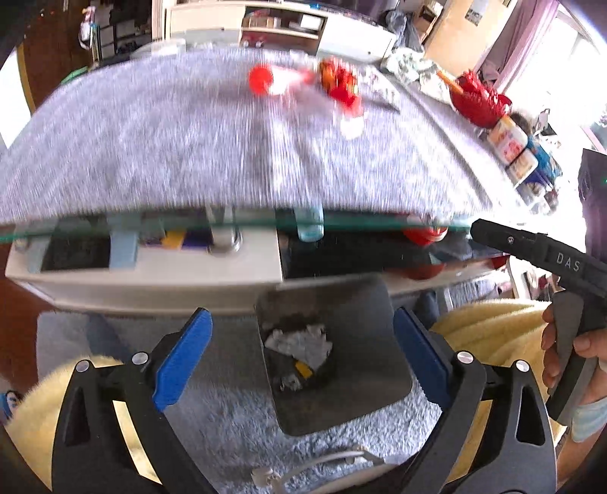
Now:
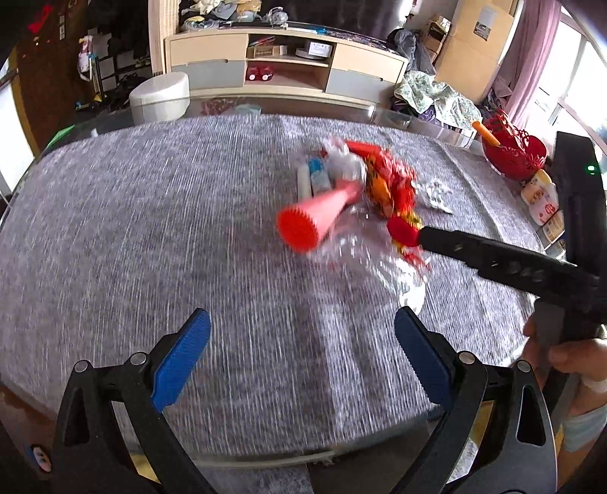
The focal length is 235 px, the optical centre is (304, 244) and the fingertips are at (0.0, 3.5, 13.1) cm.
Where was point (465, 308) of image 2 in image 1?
[406, 161]
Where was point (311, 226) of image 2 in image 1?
[270, 72]
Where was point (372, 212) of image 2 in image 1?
[323, 91]
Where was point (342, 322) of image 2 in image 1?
[288, 131]
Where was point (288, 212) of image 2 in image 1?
[257, 68]
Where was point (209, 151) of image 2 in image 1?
[206, 64]
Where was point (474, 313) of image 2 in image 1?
[416, 166]
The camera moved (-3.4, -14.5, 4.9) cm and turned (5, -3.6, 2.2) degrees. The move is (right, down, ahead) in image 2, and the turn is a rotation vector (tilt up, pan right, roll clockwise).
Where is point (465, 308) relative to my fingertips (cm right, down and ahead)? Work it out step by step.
Same point in image 1: (406, 161)
Lens distortion: too large to triangulate
Depth ≈ 18.8 cm
Right of the camera ≈ 16.2 cm
Down from the camera ≈ 6.4 cm
Offset = (right, down, depth) − fingertips = (16.2, 6.4, 18.8) − (0.0, 3.5, 13.1) = (16.2, 2.9, 5.7) cm
Would closing now pinch that exact spot? no
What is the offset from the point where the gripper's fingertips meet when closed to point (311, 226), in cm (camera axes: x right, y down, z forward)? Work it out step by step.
Same point in image 1: (270, 72)
Lens distortion: too large to triangulate
Depth ≈ 15.9 cm
Right of the camera = (x − centre x) × depth ÷ focal length = (311 − 304) × 15.9 ÷ 235 = 0.5 cm
Down from the camera = (y − centre y) × depth ÷ focal length = (226 − 244) × 15.9 ÷ 235 = -1.2 cm
Offset = (right, down, depth) − fingertips = (0.5, -1.2, 15.9) − (0.0, 3.5, 13.1) = (0.5, -4.7, 2.8) cm
Would closing now pinch that exact spot? no
